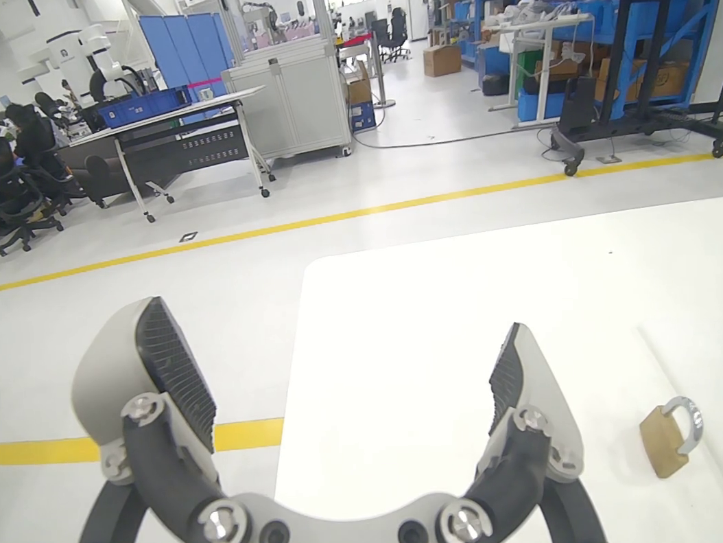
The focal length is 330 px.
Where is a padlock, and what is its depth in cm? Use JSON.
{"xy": [669, 437], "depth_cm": 22.3}
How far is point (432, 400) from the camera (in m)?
0.320
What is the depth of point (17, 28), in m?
3.258
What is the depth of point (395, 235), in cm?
172.6
